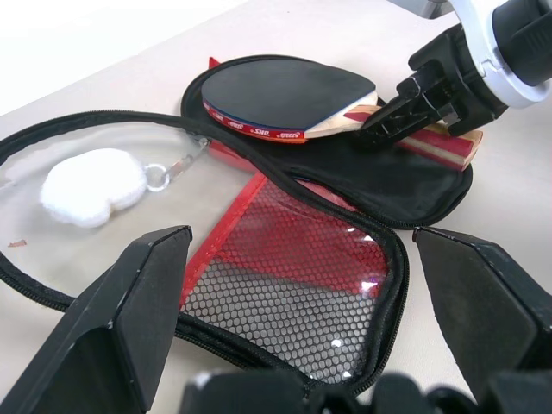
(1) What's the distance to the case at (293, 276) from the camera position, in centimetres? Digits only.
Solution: 19.7
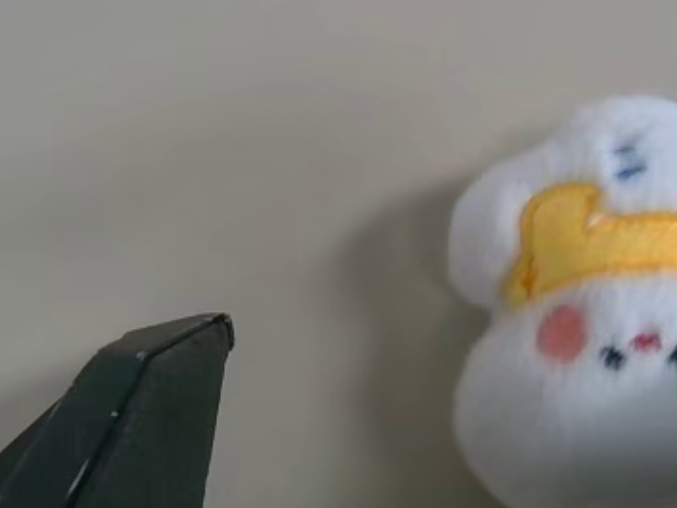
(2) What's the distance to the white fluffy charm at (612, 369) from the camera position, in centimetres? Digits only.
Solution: 9.6
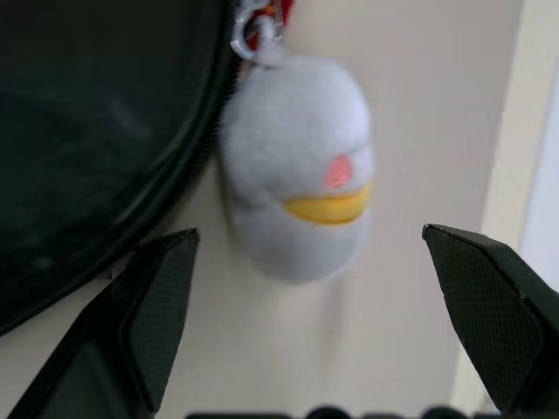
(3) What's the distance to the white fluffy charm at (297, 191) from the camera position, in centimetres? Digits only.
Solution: 9.5
